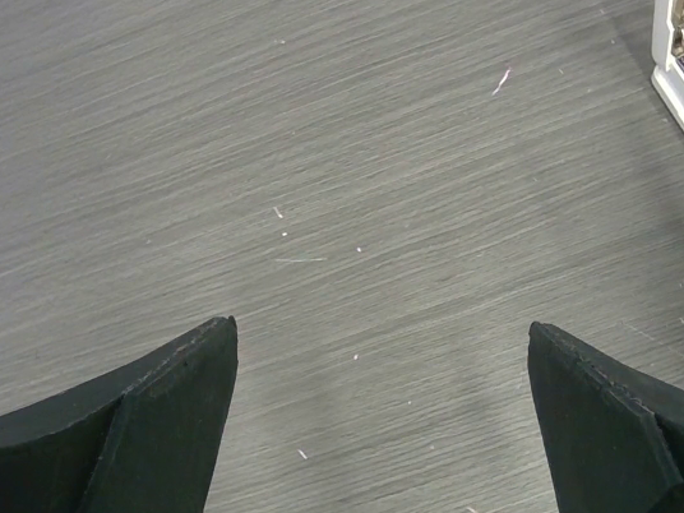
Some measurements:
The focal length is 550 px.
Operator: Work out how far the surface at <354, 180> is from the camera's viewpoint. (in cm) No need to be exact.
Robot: Close to 40 centimeters.
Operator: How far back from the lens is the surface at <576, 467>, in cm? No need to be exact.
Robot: Depth: 11 centimeters.
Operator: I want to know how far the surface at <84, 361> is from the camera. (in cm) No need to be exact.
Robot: About 41 centimeters from the camera.
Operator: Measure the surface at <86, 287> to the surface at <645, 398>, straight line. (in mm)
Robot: I get 413 millimeters.
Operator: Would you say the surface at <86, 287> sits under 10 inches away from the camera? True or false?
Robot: False.
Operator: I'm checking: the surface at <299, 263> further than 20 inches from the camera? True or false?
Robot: False.
